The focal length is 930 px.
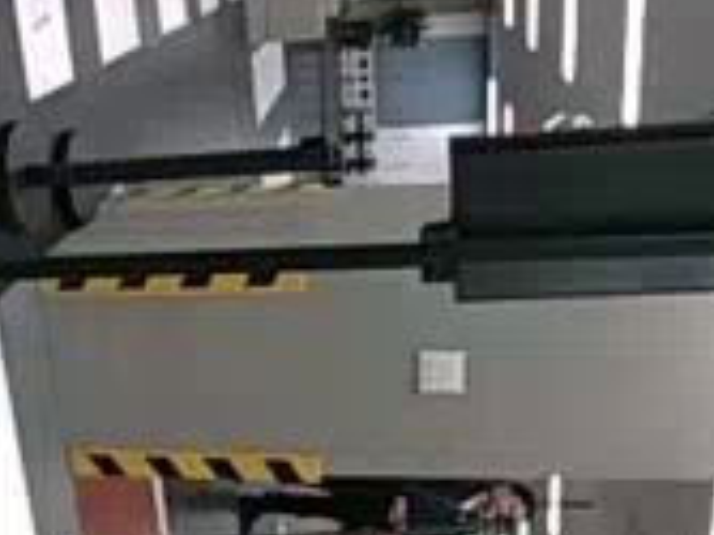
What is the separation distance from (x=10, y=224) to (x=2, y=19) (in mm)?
577

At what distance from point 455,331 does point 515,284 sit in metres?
0.775

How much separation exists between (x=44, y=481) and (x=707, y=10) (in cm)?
426.0

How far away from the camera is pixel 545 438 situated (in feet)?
9.152

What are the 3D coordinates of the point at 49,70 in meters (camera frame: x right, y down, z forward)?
(-0.976, -0.626, 2.819)

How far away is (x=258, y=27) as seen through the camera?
7.211m

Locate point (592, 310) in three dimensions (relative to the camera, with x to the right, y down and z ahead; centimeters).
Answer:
(62.7, 11.6, 265.2)

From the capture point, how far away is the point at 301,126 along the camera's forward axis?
943.1cm

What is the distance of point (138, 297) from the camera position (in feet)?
8.762

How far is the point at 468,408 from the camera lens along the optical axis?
108.76 inches

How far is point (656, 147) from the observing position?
72.20 inches

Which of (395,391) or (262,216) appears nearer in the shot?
(395,391)

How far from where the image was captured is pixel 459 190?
1829 mm

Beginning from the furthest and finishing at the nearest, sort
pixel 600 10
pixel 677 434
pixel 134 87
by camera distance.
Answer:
pixel 600 10 → pixel 134 87 → pixel 677 434

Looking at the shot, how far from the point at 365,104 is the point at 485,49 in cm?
167.9

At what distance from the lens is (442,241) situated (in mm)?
1803

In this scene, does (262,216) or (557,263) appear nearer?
(557,263)

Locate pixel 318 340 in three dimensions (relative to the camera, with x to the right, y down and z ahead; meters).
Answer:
(-0.120, 0.210, 2.703)

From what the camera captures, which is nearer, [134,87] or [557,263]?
[557,263]

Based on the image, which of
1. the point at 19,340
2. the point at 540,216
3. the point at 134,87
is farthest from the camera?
the point at 134,87

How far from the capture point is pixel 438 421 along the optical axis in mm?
2779

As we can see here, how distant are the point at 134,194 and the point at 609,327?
1.739 meters

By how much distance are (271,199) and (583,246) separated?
1595 mm
